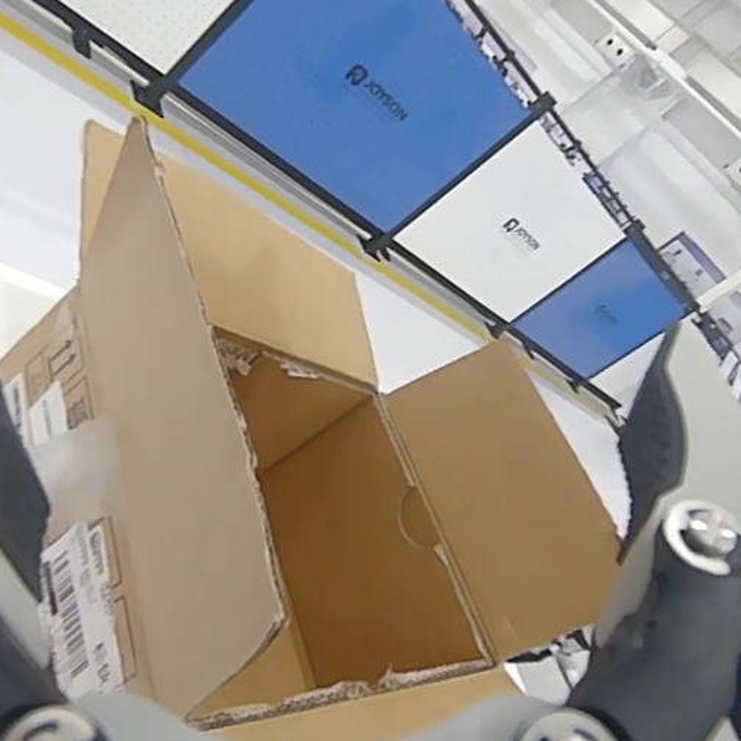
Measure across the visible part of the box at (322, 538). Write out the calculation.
True size ≈ 40.2 cm
Endpoints: (12, 351), (513, 653)
Size in the image = √((513 - 12)² + (653 - 351)²) = 585 px
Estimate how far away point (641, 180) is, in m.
7.514
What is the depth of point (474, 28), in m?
3.176
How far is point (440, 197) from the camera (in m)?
3.635
